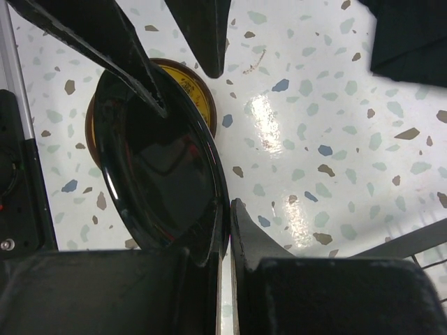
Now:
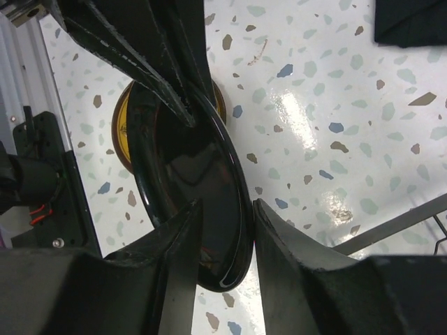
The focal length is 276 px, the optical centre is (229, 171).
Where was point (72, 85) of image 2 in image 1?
[40, 64]
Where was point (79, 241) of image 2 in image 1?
[35, 244]
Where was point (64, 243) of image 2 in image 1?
[15, 245]
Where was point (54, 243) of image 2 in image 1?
[3, 244]
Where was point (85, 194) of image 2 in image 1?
[46, 190]
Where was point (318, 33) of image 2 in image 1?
[317, 53]
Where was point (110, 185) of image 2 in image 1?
[77, 183]
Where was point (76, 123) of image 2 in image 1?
[41, 108]
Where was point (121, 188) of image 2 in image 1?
[90, 188]
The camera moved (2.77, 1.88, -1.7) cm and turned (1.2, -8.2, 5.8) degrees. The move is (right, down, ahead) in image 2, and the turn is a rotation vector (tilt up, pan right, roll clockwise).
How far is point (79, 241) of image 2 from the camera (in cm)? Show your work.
In image 1: (35, 244)
Lens distortion: small
With the camera's turn undone = (35, 244) rotated by (-1.2, 8.2, -5.8) degrees = (96, 260)
Disparity in y = 260 - 241 = 19 px
Pixels from centre = 260 - 171 = 89 px
Depth = (focal length * move down - pixels from centre * move ahead) / disparity = (276 * 1.88 - 89 * (-1.7)) / 19 = (518.88 - (-151.3)) / 19 = 670.18 / 19 = 35.3 cm
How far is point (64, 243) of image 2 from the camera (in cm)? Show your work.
In image 1: (15, 245)
Lens distortion: small
With the camera's turn undone = (15, 245) rotated by (-1.2, 8.2, -5.8) degrees = (79, 262)
Disparity in y = 262 - 243 = 19 px
Pixels from centre = 262 - 171 = 91 px
Depth = (focal length * move down - pixels from centre * move ahead) / disparity = (276 * 1.88 - 91 * (-1.7)) / 19 = (518.88 - (-154.7)) / 19 = 673.58 / 19 = 35.5 cm
